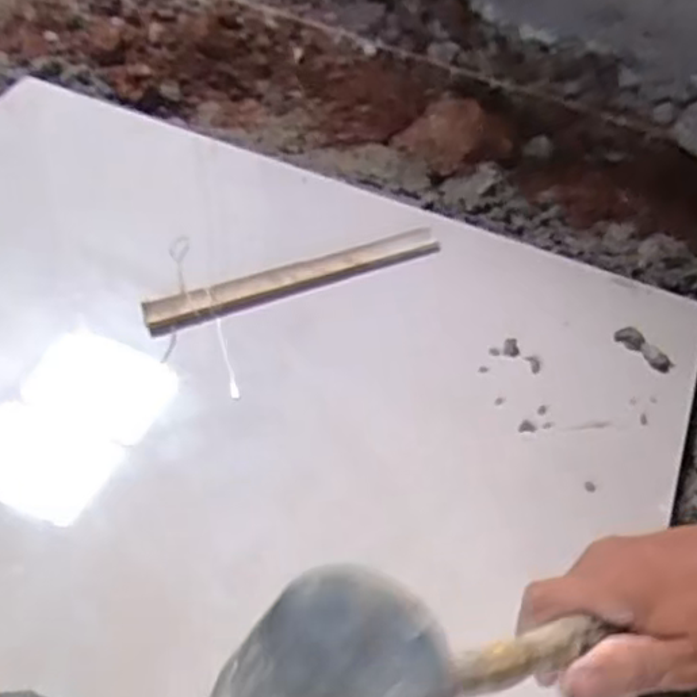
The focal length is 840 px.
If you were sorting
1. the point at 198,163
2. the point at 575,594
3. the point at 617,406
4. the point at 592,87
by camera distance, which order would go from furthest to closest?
1. the point at 592,87
2. the point at 198,163
3. the point at 617,406
4. the point at 575,594

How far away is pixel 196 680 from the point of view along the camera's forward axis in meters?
0.420

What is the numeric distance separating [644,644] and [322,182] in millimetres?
442

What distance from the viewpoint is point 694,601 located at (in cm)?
35.2

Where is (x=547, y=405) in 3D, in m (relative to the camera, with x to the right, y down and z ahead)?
(0.130, 0.037, 0.552)

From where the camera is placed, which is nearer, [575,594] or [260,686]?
[260,686]

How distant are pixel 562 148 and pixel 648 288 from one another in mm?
231

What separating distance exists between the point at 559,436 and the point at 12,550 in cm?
33.4

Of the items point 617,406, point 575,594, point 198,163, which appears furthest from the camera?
point 198,163

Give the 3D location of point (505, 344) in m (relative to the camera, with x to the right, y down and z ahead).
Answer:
(0.108, -0.003, 0.582)

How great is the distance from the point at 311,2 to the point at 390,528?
628mm

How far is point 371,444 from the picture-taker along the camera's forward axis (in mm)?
528

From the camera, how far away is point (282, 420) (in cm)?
53.5

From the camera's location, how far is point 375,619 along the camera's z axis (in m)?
0.231

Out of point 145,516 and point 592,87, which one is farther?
point 592,87

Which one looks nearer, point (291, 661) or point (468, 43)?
point (291, 661)

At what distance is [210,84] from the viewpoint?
0.856m

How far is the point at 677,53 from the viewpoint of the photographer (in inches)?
32.16

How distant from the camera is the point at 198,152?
0.682 meters

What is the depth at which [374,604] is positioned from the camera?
236 millimetres

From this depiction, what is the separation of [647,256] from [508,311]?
14.1 cm

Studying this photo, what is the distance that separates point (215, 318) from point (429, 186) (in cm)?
28.6

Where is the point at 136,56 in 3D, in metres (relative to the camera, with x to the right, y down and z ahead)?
(-0.216, -0.296, 0.852)
